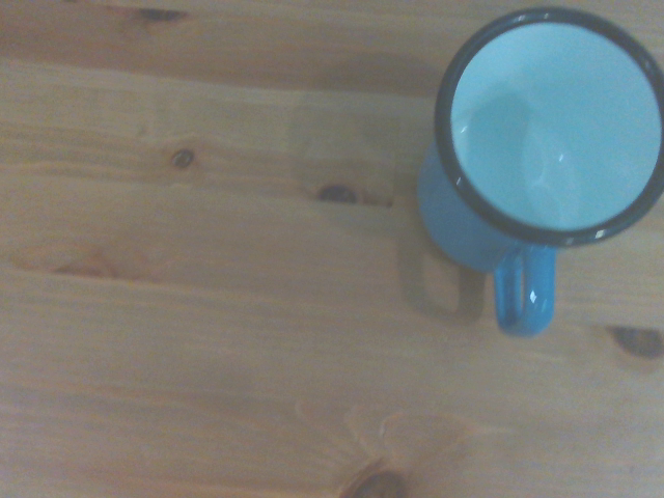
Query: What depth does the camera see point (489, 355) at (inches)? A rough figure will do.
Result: It's roughly 11 inches from the lens.
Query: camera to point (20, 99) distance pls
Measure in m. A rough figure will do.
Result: That's 0.32 metres.
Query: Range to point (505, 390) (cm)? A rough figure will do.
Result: The camera is 29 centimetres from point (505, 390).
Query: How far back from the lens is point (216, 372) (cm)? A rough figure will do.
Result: It's roughly 29 centimetres from the lens.
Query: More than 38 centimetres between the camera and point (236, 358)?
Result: No
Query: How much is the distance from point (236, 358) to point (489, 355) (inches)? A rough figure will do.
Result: I'd say 5 inches.
